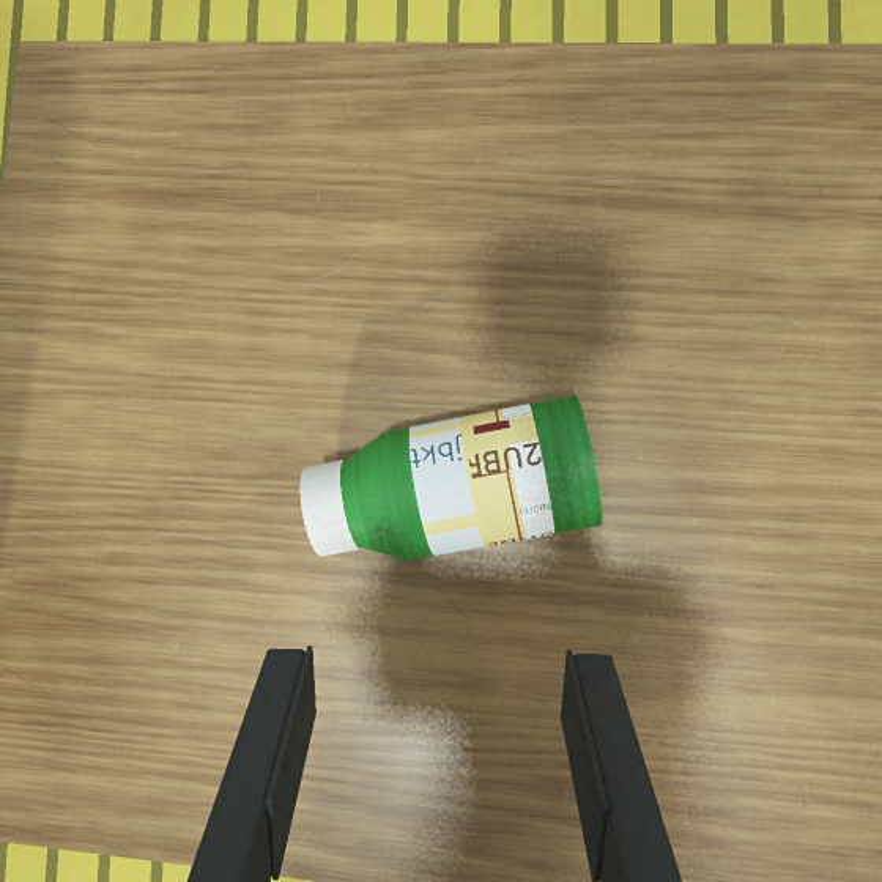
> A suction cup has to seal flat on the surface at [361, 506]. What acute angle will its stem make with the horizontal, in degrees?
64 deg
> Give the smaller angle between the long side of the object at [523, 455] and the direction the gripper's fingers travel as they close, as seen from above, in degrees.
11 deg
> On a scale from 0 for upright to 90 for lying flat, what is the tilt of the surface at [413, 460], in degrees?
66 deg
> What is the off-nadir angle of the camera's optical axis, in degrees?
8 deg
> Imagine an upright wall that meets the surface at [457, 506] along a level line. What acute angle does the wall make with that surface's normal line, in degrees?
21 deg
